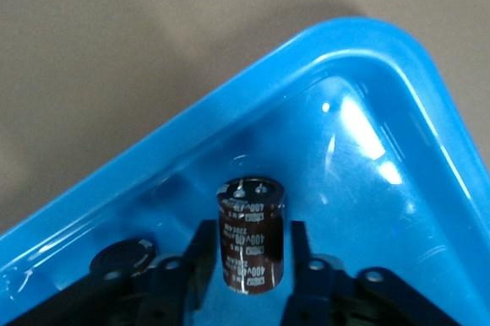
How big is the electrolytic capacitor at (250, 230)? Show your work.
Real size: about 5.1 cm
Edge pixels: (250, 176), (250, 294)
Apparent size = 294 - 176 = 118 px
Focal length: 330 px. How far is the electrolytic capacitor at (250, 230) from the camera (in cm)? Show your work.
Distance = focal length * real size / apparent size = 330 * 5.1 / 118 = 14.3 cm
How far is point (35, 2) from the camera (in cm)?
13.6
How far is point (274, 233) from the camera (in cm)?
14.0
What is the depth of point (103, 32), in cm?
14.0
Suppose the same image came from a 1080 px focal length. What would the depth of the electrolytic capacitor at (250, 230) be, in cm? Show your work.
Distance = focal length * real size / apparent size = 1080 * 5.1 / 118 = 46.7 cm
